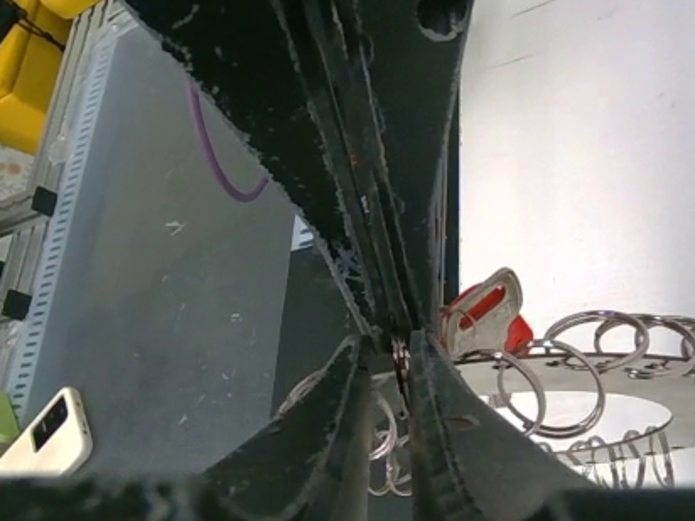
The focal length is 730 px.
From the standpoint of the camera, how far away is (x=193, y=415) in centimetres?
58.0

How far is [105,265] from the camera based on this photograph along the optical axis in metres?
0.74

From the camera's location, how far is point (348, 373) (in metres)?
0.12

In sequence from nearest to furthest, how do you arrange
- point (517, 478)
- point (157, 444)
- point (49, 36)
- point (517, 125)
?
point (517, 478)
point (517, 125)
point (157, 444)
point (49, 36)

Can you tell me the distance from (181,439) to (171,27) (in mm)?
527

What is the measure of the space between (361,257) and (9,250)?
33.30 inches

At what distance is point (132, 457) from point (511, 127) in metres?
0.40

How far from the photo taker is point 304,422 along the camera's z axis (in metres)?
0.10

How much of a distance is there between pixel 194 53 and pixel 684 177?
0.37 metres

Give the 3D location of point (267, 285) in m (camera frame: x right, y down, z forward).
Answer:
(-0.062, 0.020, 0.581)

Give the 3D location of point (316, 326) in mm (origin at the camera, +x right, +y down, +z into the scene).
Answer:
(-22, 48, 532)

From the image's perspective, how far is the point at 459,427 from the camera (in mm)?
94

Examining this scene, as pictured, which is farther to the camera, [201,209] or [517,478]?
[201,209]

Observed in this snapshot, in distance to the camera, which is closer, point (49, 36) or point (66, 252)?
point (66, 252)

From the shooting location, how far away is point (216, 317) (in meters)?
0.60

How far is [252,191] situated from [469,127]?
21.1 cm

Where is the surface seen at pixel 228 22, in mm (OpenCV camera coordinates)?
(-15, -30, 93)

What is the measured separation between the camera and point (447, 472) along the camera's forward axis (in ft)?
0.26

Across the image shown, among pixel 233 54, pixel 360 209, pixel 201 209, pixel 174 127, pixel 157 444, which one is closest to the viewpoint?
pixel 233 54

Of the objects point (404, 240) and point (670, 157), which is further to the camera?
point (670, 157)

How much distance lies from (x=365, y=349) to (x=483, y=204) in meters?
0.36

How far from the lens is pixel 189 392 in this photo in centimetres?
59.4

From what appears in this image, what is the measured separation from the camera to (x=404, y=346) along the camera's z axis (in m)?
0.14
